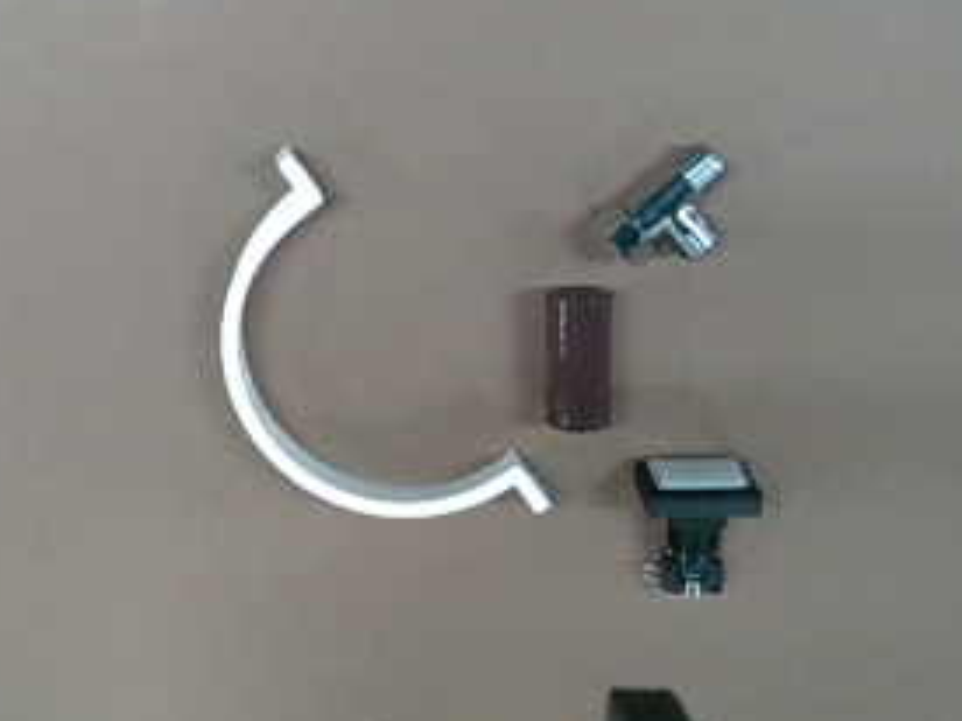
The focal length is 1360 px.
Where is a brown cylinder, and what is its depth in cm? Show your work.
Location: (578, 309)
Edges: (578, 288), (578, 428)
Span in the image = 428 - 288 = 140 px
Actual span ~ 6.2 cm
Distance = focal length * actual span / span in the image = 1360 * 6.2 / 140 = 60.2 cm
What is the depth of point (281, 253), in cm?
61.9
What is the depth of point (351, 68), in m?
0.602
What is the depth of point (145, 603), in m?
0.653
